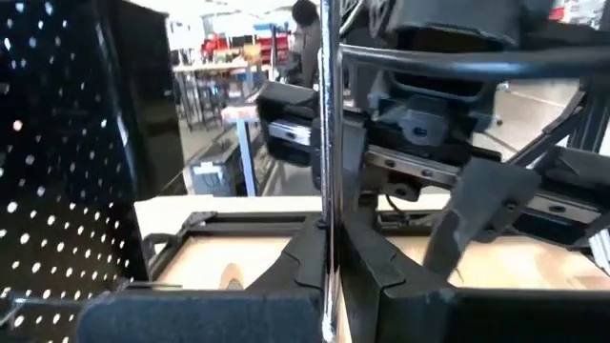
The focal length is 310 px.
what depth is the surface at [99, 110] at Estimated at 8.4 in.
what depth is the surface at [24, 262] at Estimated at 7.8 in.
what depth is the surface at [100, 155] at Estimated at 9.2 in.
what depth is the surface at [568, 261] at Estimated at 20.1 in.
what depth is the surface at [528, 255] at Estimated at 20.9 in.
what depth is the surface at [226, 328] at Estimated at 1.4 in.
